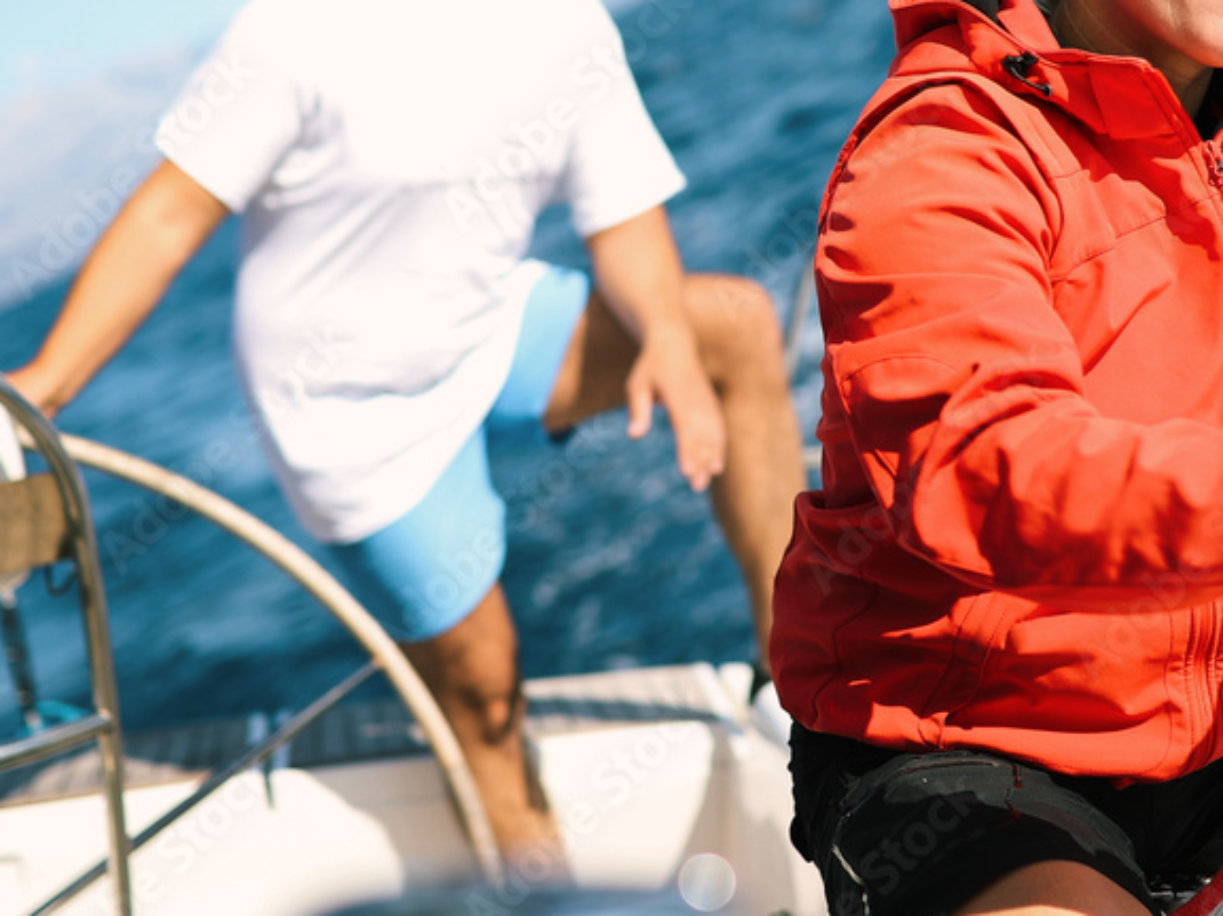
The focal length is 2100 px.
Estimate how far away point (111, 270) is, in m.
2.40
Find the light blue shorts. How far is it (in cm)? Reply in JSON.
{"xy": [465, 497], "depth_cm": 246.7}
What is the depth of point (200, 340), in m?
2.46
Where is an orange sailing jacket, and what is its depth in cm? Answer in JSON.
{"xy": [1103, 391], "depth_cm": 135.2}
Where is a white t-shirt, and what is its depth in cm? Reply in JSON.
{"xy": [401, 200], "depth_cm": 241.9}
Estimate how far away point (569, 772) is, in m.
2.40
